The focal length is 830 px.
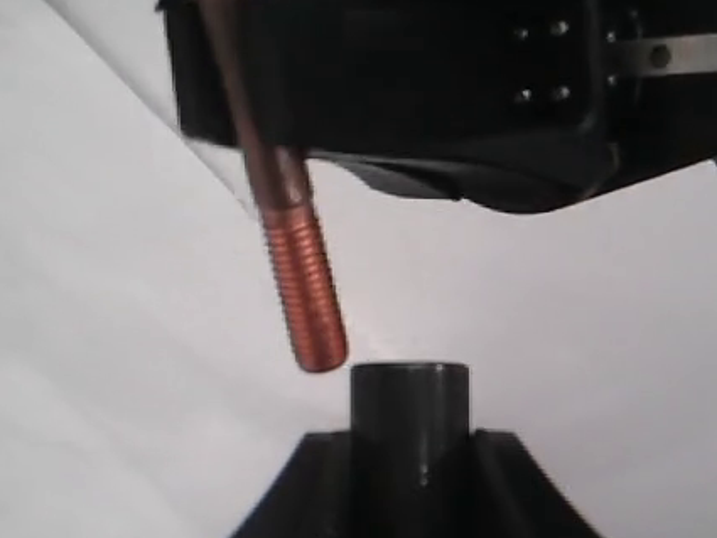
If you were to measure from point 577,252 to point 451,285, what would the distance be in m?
0.125

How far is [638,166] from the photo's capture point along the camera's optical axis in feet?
0.460

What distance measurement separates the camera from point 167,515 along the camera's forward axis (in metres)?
0.490

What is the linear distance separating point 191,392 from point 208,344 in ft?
0.193

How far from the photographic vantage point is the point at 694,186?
70.9 centimetres

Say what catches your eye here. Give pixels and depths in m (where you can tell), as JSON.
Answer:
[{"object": "upright sleeve", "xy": [410, 408], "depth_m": 0.110}, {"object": "bolt", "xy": [280, 204]}]

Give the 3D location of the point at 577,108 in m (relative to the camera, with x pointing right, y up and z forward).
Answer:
(0.032, 0.024, 0.121)

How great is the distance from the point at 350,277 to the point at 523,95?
0.716 metres

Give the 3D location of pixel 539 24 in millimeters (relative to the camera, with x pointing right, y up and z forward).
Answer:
(26, 35, 120)

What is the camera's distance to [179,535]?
1.592ft

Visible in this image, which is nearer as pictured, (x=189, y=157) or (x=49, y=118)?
(x=49, y=118)

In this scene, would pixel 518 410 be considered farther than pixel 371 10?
Yes

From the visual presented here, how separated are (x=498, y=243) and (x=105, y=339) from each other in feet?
1.235

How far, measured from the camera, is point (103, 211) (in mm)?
667

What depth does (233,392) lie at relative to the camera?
2.018ft

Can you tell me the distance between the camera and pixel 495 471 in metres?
0.100

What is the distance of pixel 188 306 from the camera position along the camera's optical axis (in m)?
0.653
